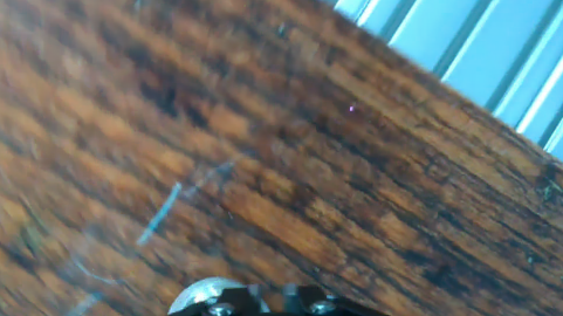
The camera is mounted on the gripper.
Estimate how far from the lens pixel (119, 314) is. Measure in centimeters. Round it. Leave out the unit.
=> 34
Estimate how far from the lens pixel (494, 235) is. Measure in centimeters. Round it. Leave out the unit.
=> 35
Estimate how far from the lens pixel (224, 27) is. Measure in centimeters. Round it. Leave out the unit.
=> 33
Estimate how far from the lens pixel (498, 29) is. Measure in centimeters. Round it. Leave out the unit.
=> 34
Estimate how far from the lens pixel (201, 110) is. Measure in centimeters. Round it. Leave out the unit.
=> 33
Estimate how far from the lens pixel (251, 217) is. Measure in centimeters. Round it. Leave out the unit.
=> 34
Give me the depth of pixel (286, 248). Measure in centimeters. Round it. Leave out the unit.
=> 34
